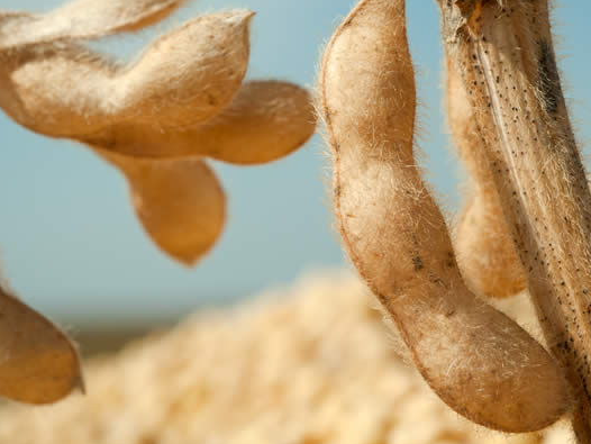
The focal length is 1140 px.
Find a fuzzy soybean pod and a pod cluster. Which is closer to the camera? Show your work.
Fuzzy soybean pod: at (417, 228), depth ~ 10.5 cm
Pod cluster: at (75, 107), depth ~ 12.5 cm
Depths: 10.5 < 12.5
Closer to the camera: fuzzy soybean pod
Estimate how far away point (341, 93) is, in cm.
10.9
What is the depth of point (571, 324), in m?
0.106
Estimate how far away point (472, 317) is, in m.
0.104
